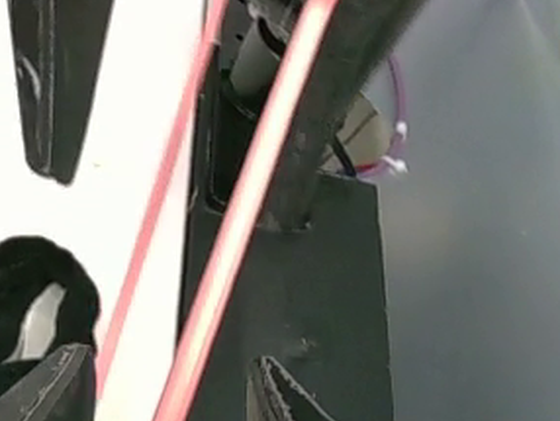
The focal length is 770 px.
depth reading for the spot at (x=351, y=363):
459 mm
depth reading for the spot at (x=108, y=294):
415 mm
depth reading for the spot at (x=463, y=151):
612 mm
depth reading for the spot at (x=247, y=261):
470 mm
